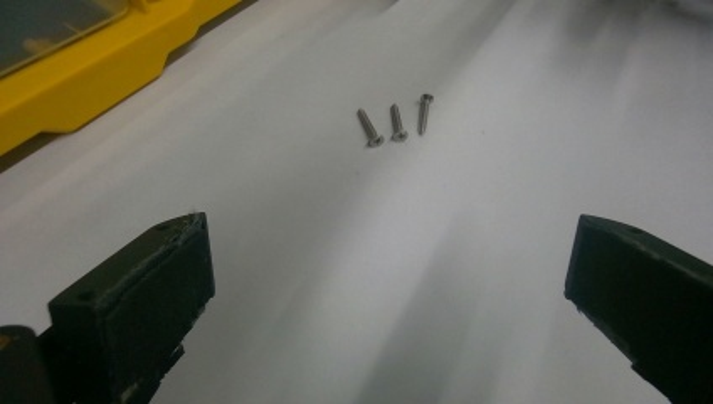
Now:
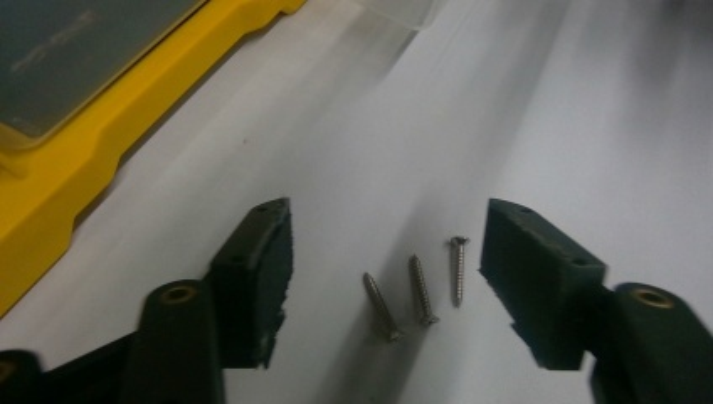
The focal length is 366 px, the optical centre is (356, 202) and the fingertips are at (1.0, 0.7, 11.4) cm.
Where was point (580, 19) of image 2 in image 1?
out of view
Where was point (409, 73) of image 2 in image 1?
[400, 12]
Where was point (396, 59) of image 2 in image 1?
[391, 5]
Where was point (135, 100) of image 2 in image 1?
out of view
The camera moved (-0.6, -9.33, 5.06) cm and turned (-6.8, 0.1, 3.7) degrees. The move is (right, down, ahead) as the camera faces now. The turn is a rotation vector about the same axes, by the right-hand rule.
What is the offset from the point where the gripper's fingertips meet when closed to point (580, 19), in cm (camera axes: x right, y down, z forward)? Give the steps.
In image 1: out of view, so can't triangulate
Depth ≈ 20.9 cm
Right of the camera ≈ 12.9 cm
Down from the camera ≈ -10.6 cm
Offset = (right, down, depth) - fingertips = (12.9, -10.6, 20.9) - (1.0, 0.7, 11.4) = (11.9, -11.3, 9.5) cm
Between the fingers? no
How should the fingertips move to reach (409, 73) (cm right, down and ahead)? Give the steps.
In image 1: (400, 12)
Lens distortion: small
Corrected for the turn = (400, 12) rotated by (6.8, -0.1, -3.7) degrees = (388, -50)
Shift in y = -50 - 73 = -123 px
Pixels from centre = -50 - 202 = -252 px
Depth = (focal length × move down - pixels from centre × move ahead) / shift = (366 × (-9.33) - (-252) × 5.06) / (-123) = (-3414.78 - (-1275.12)) / (-123) = -2139.66 / (-123) = 17.4 cm
Right of the camera = (x - centre x) × depth / focal length = (409 - 356) × 17.4 / 366 = 2.5 cm
Down from the camera = (y - centre y) × depth / focal length = (73 - 202) × 17.4 / 366 = -6.1 cm
Offset = (right, down, depth) - fingertips = (2.5, -6.1, 17.4) - (1.0, 0.7, 11.4) = (1.5, -6.8, 6.0) cm
Between the fingers? no
